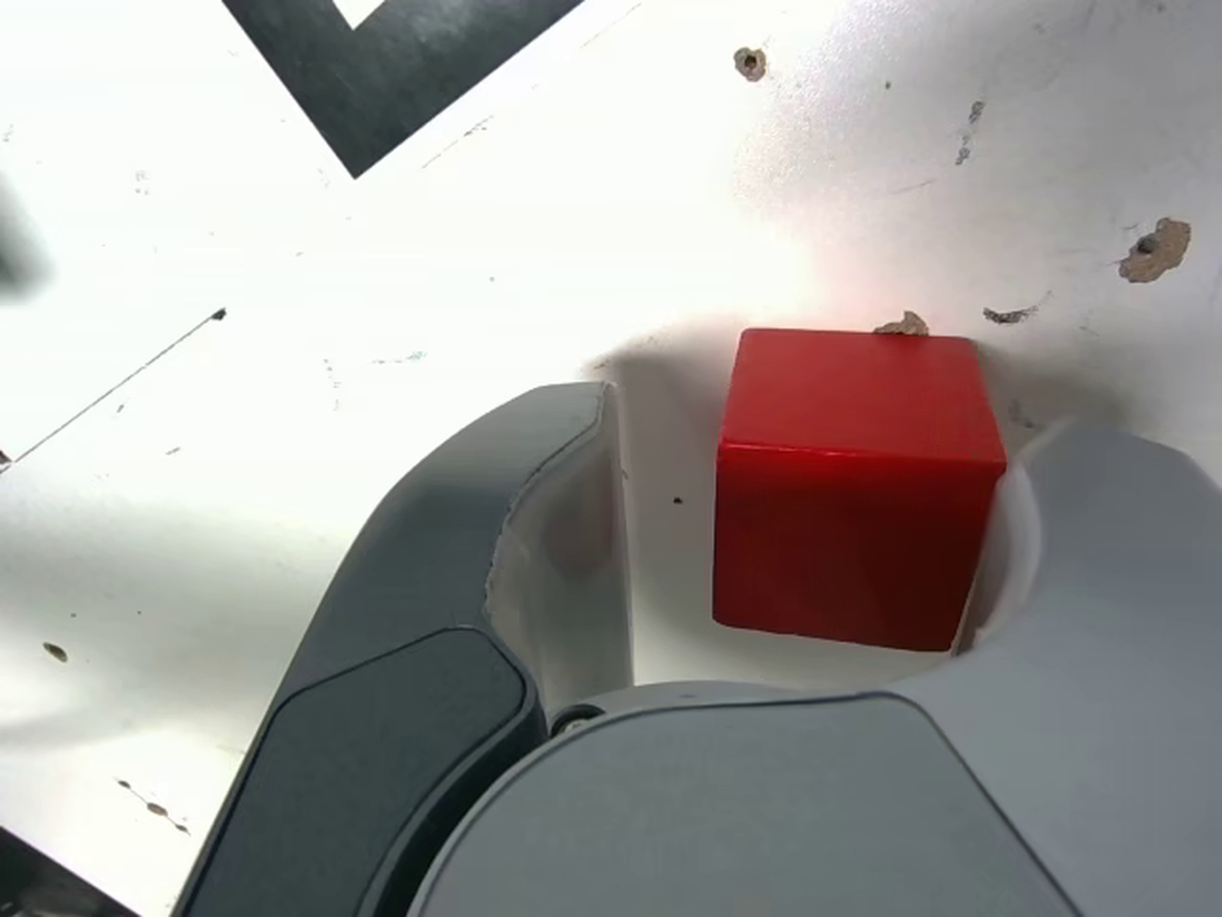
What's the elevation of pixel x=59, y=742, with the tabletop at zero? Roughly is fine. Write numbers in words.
zero millimetres
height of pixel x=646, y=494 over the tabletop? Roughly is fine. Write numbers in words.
zero millimetres
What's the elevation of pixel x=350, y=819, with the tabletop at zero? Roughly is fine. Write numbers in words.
one hundred six millimetres
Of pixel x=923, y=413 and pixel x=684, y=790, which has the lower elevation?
pixel x=923, y=413
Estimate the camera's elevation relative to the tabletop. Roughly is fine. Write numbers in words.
one hundred thirty-one millimetres
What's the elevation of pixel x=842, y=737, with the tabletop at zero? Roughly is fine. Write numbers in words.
ninety-five millimetres
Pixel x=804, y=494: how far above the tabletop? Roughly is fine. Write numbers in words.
forty-one millimetres
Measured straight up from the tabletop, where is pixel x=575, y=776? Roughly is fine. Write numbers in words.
one hundred two millimetres
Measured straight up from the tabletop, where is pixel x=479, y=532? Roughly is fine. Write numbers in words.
seventy-two millimetres
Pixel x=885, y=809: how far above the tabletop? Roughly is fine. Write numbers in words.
one hundred millimetres
